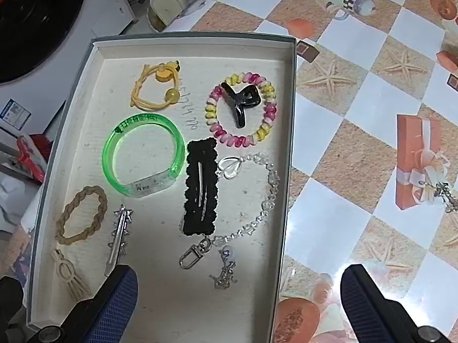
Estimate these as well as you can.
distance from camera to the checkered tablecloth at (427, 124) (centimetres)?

27 cm

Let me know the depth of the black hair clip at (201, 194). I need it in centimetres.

26 cm

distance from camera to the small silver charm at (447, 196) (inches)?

10 in

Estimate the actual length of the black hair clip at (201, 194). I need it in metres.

0.08 m

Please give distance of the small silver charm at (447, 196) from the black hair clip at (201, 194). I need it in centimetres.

23 cm

